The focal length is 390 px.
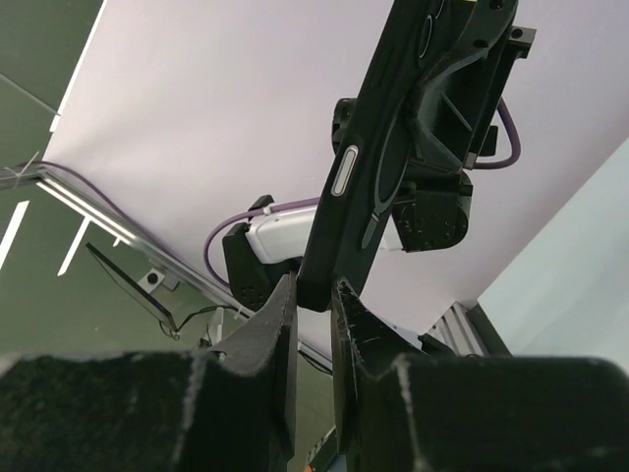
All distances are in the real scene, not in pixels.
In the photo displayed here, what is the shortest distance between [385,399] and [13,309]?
5.007 feet

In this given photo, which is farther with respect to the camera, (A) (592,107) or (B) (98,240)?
(B) (98,240)

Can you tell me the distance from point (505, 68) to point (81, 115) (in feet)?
2.81

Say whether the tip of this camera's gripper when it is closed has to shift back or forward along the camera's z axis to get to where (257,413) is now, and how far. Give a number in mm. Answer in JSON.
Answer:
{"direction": "back", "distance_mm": 97}

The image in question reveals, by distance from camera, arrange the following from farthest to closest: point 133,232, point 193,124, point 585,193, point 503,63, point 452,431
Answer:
point 133,232, point 193,124, point 585,193, point 503,63, point 452,431

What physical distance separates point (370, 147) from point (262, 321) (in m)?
0.09

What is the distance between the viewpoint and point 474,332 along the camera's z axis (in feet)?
2.36

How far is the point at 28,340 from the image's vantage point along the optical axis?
1.24m

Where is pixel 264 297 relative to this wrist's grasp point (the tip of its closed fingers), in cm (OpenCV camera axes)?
(-6.4, 5.4, 31.4)

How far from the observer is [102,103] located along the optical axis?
790mm

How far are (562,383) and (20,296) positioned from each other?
1.50 metres

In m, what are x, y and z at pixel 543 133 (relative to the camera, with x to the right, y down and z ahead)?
(0.419, -0.196, 0.709)

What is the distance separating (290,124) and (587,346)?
1.978ft

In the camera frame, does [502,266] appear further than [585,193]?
Yes

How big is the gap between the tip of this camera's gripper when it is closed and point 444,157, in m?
0.11

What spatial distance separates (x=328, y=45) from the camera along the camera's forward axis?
0.71 meters

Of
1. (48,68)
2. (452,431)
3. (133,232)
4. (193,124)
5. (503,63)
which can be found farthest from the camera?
(48,68)

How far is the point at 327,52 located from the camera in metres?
0.71

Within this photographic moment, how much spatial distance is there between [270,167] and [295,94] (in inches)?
5.92

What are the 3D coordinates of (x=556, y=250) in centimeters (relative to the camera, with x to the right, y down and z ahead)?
(39.8, 2.0, 63.7)

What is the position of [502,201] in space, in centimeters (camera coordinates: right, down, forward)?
(36.2, -7.3, 75.3)

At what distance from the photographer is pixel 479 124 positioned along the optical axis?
23.1 cm

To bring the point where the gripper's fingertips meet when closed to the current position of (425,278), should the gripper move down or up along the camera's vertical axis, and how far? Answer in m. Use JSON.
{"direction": "down", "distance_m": 0.069}

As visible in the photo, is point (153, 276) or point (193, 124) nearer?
point (193, 124)

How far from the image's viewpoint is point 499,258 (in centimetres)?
78.4

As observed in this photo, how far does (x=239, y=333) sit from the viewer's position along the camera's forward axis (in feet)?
0.30

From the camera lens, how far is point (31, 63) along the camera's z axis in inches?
38.85
